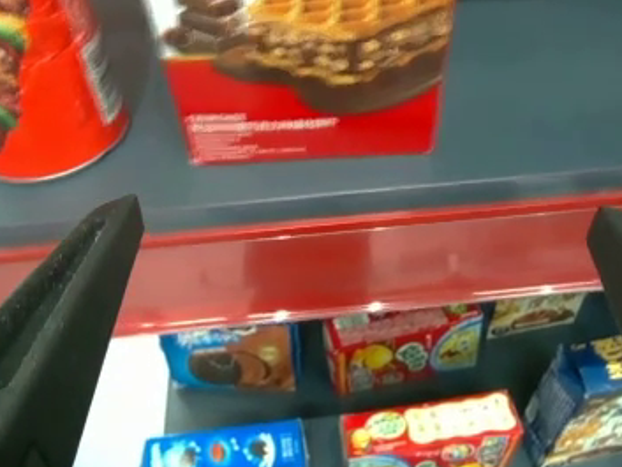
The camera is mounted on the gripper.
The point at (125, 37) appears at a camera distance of 283 mm.
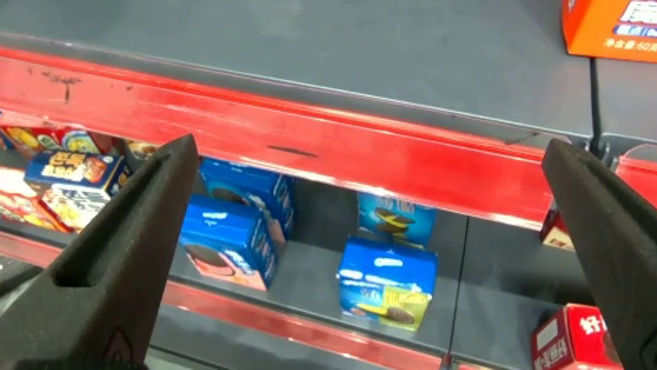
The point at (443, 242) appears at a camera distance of 654 mm.
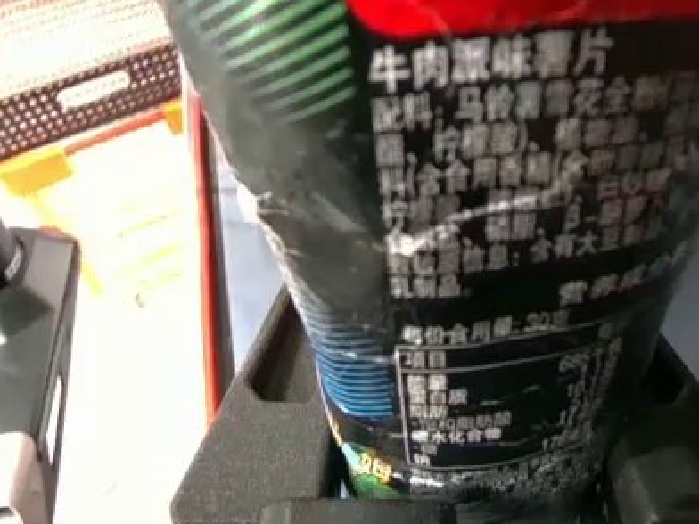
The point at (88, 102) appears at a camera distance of 658 mm.
